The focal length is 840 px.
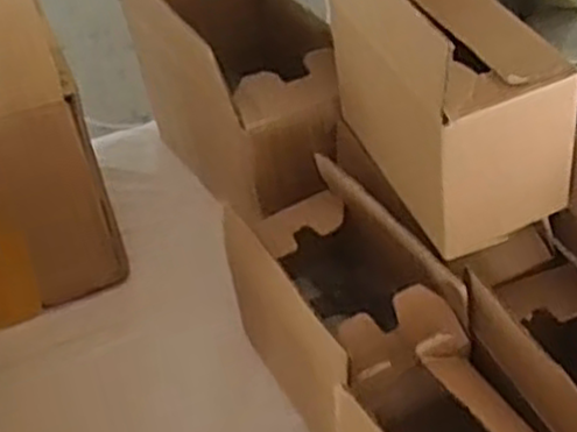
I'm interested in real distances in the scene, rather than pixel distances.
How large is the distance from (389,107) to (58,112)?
25.7 centimetres

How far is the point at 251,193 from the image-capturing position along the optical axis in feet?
2.35

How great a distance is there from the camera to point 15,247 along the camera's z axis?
2.323 ft

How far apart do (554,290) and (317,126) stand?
23.3cm

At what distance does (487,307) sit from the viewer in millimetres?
514

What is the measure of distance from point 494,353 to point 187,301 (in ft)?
1.01

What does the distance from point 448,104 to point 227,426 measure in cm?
32.6

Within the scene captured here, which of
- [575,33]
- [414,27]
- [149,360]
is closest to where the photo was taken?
[414,27]

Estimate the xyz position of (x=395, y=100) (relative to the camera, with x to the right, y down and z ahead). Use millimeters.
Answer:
(68, -73, 518)

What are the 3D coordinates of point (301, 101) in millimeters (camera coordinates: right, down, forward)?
(12, -94, 685)

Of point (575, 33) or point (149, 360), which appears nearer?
point (575, 33)

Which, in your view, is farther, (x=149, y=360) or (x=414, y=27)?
(x=149, y=360)

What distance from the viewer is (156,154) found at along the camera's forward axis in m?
0.89

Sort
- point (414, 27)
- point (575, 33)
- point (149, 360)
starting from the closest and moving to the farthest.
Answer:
point (414, 27)
point (575, 33)
point (149, 360)

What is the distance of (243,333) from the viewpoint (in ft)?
2.31

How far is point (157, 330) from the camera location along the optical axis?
731mm

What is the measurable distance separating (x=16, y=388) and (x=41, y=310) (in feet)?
0.23

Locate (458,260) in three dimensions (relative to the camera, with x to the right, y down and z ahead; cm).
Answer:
(11.1, 2.9, 53.3)

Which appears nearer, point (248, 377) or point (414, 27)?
point (414, 27)

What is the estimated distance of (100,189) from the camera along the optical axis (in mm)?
710

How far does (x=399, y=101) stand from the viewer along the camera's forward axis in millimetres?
509

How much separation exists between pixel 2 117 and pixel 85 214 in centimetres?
10.8

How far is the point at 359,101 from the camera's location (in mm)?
593
